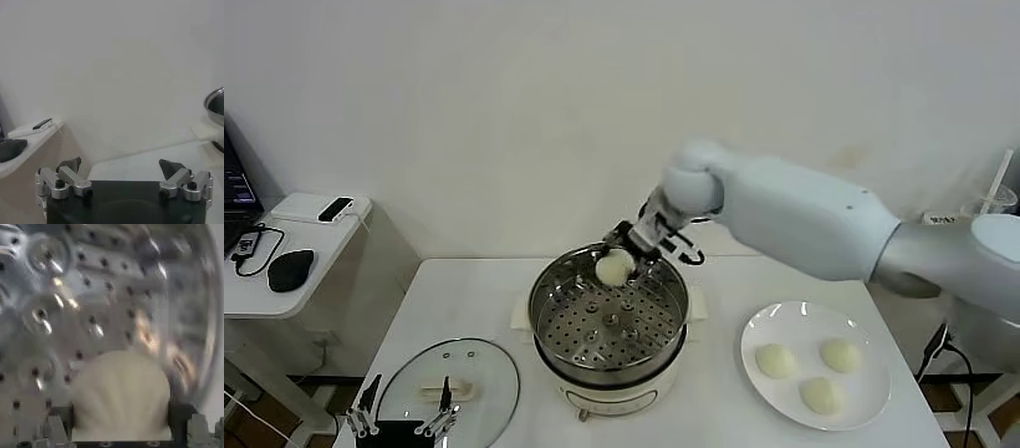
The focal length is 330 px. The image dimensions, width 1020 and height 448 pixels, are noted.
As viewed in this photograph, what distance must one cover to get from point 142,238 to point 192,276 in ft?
0.21

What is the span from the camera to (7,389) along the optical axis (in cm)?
27.9

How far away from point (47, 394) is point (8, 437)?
0.05m

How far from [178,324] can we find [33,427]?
172mm

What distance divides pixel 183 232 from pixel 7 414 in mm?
222

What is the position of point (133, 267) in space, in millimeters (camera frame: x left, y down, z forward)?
(-21, -69, 332)

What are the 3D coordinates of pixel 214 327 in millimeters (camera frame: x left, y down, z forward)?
(-97, -8, 313)

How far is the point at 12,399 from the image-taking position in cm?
28.2

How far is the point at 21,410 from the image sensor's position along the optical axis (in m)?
0.29

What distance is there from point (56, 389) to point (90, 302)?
8.7 centimetres

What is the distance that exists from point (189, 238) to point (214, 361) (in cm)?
11.7

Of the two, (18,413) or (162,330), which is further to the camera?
(162,330)

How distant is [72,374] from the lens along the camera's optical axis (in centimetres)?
31.0

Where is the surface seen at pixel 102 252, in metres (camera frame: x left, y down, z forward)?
(0.009, -0.080, 0.314)

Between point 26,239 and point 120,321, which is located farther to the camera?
point 120,321

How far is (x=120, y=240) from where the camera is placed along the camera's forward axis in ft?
1.06

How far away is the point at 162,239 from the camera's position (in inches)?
12.53

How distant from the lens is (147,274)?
1.103 ft

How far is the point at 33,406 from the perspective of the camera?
0.961 feet

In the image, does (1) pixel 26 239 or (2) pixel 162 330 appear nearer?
(1) pixel 26 239

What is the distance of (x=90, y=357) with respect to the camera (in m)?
0.32
